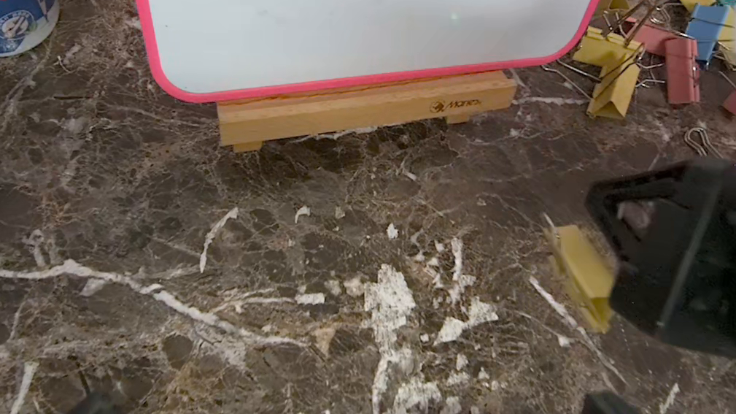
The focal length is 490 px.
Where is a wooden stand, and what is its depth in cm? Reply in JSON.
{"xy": [258, 120], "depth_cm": 27.6}
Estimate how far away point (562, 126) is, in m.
0.389
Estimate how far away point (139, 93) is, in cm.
32.9
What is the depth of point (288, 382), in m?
0.283
